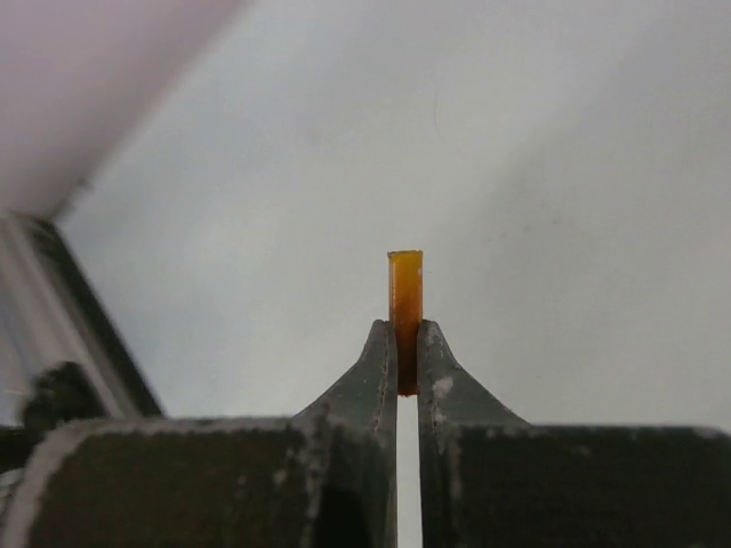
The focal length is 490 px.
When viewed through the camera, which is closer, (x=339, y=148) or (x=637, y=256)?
(x=637, y=256)

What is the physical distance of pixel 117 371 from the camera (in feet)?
1.422

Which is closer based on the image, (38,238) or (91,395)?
(91,395)

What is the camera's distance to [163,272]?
439 millimetres

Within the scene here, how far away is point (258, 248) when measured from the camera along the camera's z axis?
40.2 centimetres

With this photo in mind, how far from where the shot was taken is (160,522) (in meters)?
0.031

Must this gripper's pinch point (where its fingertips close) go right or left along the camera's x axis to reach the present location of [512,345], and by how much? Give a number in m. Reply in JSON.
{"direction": "right", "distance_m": 0.078}

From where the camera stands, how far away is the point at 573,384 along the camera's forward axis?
0.916ft

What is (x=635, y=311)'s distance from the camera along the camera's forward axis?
27.5cm

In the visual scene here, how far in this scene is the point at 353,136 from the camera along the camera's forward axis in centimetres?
39.0

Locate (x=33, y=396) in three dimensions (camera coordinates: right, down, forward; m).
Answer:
(-0.278, 0.104, 0.438)

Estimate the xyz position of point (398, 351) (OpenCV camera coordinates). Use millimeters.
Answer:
(8, 18, 115)

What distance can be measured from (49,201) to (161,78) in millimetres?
184

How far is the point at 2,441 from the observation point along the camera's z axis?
32.3 centimetres

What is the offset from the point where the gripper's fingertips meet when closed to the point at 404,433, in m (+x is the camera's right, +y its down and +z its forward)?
(-0.008, 0.005, -0.080)

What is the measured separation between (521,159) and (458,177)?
0.147 feet

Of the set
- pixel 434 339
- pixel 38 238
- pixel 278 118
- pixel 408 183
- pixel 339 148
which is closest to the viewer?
pixel 434 339

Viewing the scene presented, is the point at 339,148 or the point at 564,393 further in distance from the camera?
the point at 339,148

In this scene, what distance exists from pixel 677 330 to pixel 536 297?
0.268ft

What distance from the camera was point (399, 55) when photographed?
392 mm

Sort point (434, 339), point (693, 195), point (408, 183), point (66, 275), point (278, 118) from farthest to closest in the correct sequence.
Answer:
1. point (66, 275)
2. point (278, 118)
3. point (408, 183)
4. point (693, 195)
5. point (434, 339)

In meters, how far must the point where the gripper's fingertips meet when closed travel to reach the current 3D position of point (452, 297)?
0.180

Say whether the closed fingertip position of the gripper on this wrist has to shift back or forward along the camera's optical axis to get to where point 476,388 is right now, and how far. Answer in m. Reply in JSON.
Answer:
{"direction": "back", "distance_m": 0.058}

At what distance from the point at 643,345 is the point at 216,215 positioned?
0.340 metres

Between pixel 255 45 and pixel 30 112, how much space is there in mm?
231

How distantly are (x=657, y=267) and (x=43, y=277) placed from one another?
53.0 centimetres

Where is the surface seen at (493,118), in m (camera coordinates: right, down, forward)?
(0.092, -0.111, 0.344)
